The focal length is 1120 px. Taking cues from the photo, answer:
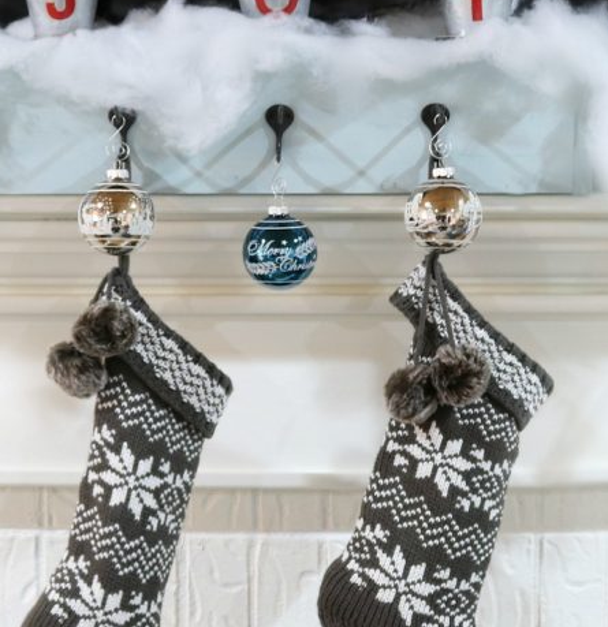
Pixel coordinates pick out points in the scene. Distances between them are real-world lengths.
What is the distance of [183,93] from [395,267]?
265 mm

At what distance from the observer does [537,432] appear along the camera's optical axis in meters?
1.11

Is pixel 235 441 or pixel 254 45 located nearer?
pixel 254 45

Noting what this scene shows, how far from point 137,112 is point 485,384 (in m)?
0.38

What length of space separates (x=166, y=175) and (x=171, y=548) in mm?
338

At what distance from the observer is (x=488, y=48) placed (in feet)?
3.10

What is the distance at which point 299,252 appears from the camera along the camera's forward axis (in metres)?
0.95

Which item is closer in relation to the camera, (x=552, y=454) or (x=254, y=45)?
(x=254, y=45)

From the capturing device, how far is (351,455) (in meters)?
1.11

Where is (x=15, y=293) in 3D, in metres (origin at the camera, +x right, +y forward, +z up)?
(-0.28, 1.09, 0.02)

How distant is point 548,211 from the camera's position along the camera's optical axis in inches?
39.1

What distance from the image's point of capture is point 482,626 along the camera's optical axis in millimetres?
1177

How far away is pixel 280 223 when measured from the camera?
0.96 meters

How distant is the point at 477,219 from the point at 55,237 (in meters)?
0.39

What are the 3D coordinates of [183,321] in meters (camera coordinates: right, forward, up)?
(-0.12, 1.09, -0.01)

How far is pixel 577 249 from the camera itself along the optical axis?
3.38 feet

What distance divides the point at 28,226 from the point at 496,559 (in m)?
0.57

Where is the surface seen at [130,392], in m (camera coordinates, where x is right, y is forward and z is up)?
(-0.15, 0.99, -0.07)

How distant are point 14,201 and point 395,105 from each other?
0.35m

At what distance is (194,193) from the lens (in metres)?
1.01

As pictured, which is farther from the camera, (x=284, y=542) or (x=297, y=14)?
(x=284, y=542)
